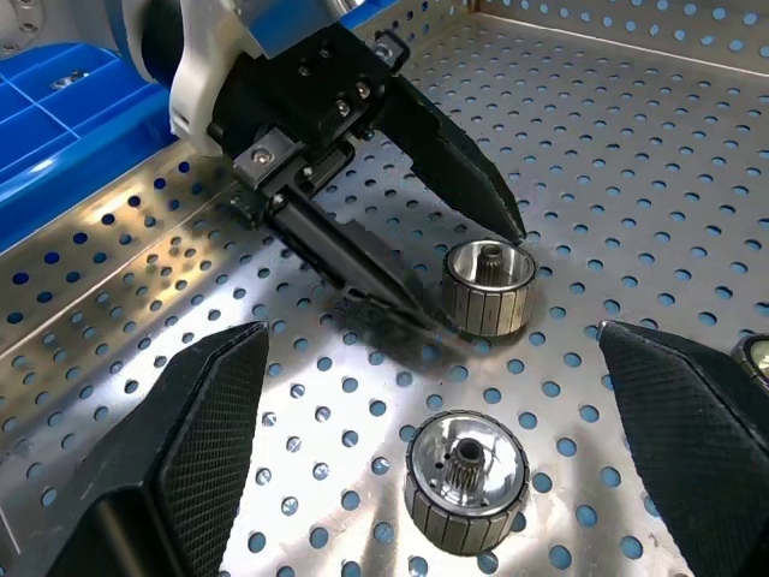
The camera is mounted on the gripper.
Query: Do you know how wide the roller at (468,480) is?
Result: 3.4 cm
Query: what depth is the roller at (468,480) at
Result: 13.6 cm
